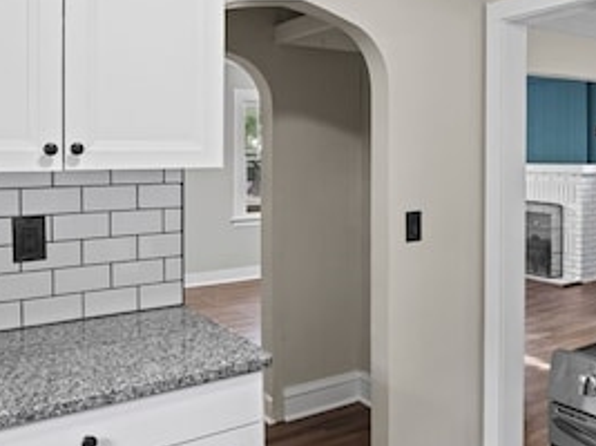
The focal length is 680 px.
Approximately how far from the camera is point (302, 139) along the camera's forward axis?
380cm

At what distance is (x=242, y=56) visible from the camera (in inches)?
144

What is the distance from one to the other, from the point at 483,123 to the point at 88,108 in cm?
174

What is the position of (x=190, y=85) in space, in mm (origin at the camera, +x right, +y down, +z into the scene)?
(-273, -370, 1878)

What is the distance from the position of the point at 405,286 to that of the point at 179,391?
1.31 metres

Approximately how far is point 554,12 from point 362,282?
2013 mm

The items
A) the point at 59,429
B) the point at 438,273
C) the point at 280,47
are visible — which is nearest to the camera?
the point at 59,429

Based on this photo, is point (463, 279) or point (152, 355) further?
point (463, 279)

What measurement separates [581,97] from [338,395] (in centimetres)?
508

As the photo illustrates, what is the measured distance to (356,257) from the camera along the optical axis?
13.2 ft

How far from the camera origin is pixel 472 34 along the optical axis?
112 inches

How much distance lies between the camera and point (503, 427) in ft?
9.87

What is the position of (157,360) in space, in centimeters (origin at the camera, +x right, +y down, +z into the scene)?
(-32, 32, 178)

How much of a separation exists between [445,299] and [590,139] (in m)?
5.40

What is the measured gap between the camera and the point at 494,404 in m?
3.01

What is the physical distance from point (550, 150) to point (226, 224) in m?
3.65

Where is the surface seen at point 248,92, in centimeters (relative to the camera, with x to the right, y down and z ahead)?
(-50, -144, 758)

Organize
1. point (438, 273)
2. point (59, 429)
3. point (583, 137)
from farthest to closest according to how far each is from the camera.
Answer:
point (583, 137)
point (438, 273)
point (59, 429)

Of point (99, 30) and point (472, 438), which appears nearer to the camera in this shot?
point (99, 30)

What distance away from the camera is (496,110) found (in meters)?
2.85

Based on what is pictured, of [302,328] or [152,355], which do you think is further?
[302,328]

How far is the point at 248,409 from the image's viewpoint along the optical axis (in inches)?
70.9

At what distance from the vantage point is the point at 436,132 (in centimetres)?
280
